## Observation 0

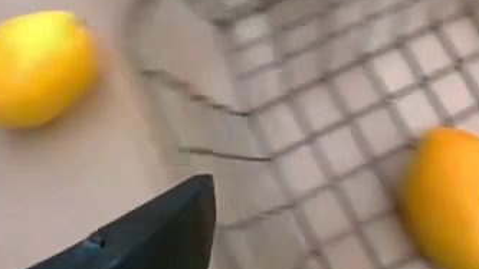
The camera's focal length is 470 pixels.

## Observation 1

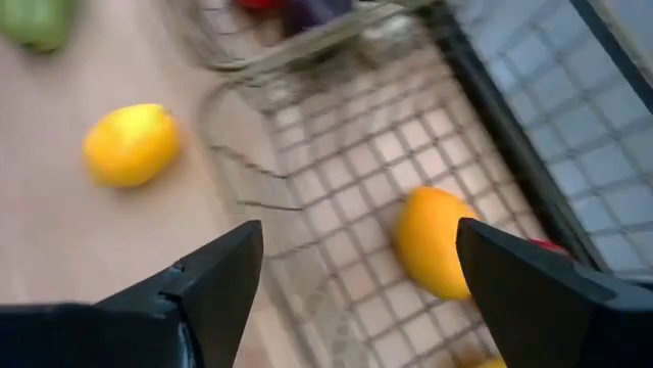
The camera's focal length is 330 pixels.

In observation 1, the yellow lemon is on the left.
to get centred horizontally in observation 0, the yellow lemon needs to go right.
